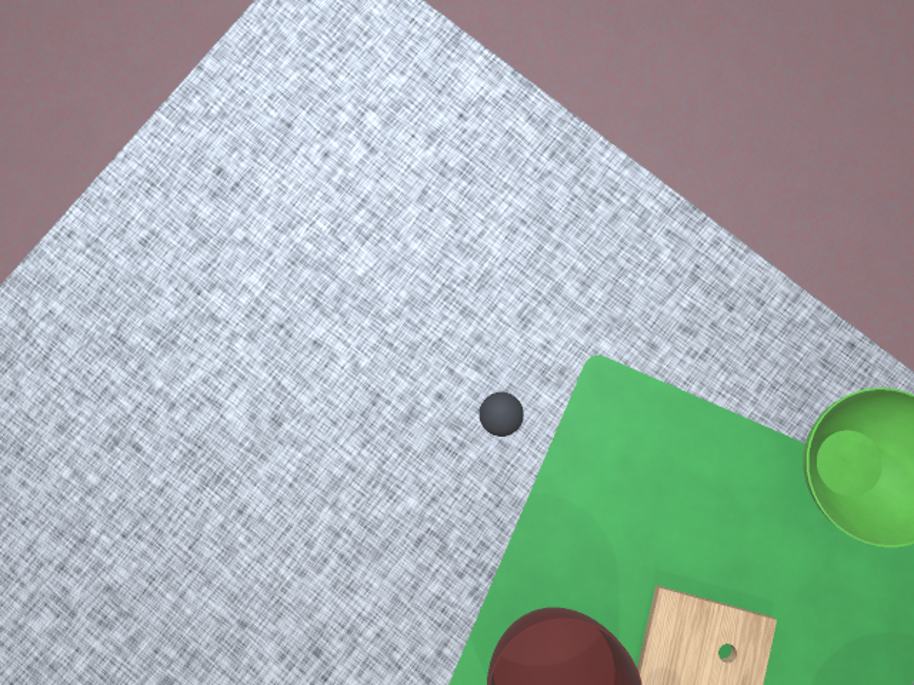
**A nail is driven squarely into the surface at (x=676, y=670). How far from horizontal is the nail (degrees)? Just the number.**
90

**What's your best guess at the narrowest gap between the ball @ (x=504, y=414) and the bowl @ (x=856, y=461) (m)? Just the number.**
0.255

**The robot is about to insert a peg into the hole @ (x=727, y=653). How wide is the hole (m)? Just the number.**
0.017

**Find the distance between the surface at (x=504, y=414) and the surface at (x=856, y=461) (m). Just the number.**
0.350

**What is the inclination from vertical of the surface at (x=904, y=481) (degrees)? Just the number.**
38

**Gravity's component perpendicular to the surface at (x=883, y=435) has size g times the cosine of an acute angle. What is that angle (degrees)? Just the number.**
49

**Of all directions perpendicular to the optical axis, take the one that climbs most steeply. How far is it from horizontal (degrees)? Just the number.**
7

